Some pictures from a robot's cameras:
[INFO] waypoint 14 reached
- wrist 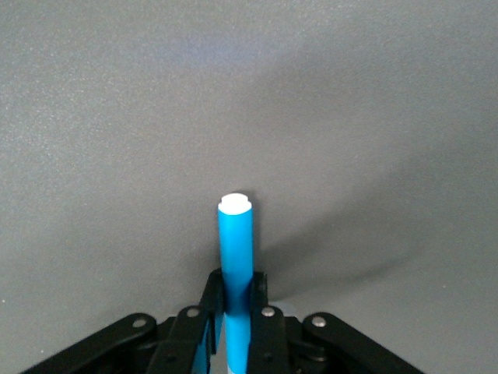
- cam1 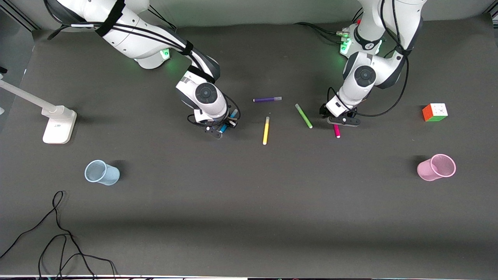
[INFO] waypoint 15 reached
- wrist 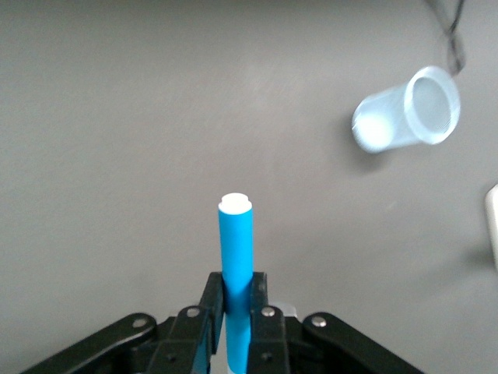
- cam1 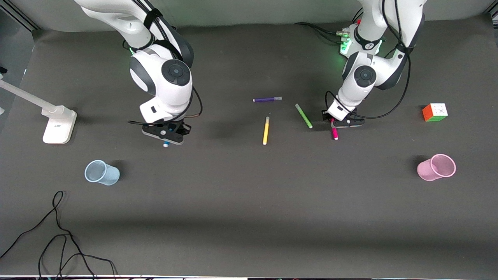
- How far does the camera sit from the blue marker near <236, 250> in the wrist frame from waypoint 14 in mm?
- around 135 mm
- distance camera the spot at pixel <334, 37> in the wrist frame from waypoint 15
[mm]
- around 440 mm
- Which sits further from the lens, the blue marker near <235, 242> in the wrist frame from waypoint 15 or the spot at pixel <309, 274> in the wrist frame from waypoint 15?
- the spot at pixel <309, 274> in the wrist frame from waypoint 15
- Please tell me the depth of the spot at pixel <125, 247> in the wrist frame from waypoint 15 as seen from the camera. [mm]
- around 329 mm
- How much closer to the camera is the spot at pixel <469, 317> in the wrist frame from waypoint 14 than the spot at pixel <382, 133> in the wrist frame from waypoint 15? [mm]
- 244 mm
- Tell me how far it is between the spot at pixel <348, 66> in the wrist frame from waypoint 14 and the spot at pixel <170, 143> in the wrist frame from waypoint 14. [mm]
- around 83 mm
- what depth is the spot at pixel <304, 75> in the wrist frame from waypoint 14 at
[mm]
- around 127 mm
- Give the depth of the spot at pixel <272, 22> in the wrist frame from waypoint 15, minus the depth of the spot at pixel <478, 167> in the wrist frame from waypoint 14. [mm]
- 262 mm
